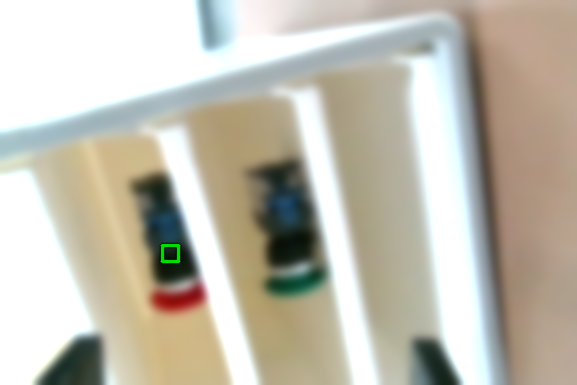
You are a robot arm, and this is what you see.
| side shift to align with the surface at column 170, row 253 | 5.9 centimeters to the left |
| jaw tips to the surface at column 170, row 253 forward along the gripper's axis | 14.8 centimeters |
